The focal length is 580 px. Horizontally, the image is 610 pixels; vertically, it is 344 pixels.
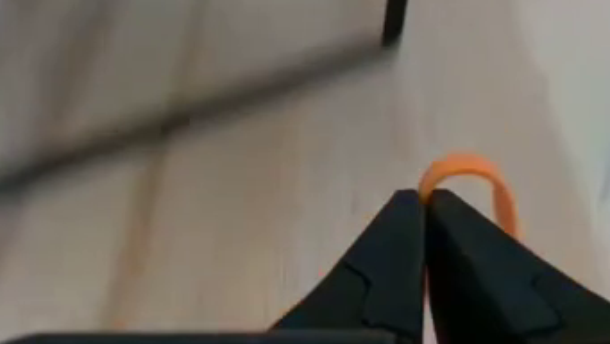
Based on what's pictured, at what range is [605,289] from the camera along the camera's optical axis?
0.227 metres

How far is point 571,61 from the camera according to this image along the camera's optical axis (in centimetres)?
31.6

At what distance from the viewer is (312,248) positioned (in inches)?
9.26

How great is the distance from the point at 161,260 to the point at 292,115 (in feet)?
0.304

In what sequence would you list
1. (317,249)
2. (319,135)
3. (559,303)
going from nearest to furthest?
(559,303), (317,249), (319,135)

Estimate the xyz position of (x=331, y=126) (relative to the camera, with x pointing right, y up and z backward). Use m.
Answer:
(0.014, 0.022, -0.278)

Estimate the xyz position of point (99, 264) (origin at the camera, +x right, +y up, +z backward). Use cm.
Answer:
(-7.6, -3.4, -22.9)

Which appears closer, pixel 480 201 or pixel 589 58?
pixel 480 201

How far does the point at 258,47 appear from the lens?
12.24 inches

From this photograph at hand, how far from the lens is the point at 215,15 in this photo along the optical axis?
327mm

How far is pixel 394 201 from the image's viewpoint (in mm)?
99

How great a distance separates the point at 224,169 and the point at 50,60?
4.46 inches

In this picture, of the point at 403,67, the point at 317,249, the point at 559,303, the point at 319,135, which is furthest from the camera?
the point at 403,67

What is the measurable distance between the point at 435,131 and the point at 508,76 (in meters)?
0.065

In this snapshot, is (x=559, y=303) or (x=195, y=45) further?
(x=195, y=45)

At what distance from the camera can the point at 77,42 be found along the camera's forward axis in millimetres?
307

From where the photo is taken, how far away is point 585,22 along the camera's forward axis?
0.341 meters

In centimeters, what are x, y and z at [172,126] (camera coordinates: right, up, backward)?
(-6.0, 2.2, -27.3)

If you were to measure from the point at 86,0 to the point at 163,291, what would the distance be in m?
0.189

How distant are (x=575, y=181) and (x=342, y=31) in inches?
5.88

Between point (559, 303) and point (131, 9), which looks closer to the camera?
point (559, 303)

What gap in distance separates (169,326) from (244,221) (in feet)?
0.164

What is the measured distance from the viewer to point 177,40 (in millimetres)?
312
